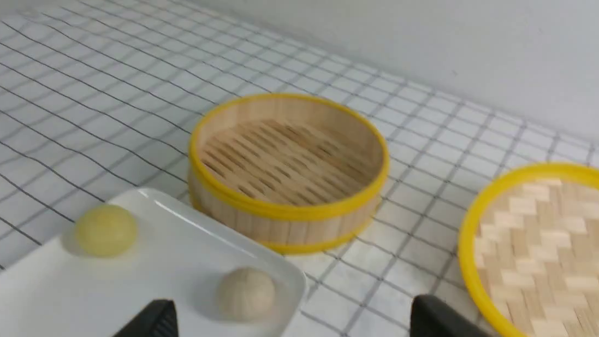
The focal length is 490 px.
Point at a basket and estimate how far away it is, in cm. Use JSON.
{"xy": [290, 154], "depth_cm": 59.8}
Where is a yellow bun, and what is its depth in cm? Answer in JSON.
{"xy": [106, 227], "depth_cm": 46.7}
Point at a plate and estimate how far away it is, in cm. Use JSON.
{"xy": [47, 310], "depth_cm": 43.7}
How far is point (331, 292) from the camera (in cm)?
48.1
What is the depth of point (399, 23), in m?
0.791
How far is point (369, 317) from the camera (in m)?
0.463
